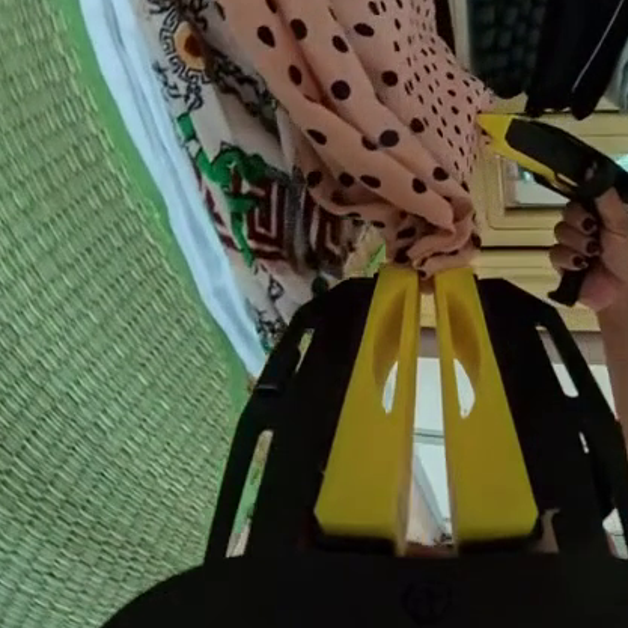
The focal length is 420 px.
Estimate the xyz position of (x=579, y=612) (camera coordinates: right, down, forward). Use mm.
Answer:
(32, 41, 40)

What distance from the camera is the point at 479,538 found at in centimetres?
6.0

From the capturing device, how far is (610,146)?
95.2 cm

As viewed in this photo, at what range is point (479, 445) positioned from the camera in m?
0.072

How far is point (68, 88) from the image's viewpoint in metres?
0.169

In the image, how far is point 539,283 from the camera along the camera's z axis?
4.340 ft

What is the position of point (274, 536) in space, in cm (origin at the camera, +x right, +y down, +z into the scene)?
(-0.8, 3.6, 6.6)

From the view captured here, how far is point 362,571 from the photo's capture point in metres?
0.054

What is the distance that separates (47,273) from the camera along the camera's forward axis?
0.578ft

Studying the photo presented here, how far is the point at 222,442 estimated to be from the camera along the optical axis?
10.43 inches

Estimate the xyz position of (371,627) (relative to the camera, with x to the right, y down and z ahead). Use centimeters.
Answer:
(0.5, 4.1, 4.7)

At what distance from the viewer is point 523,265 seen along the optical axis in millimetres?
1338
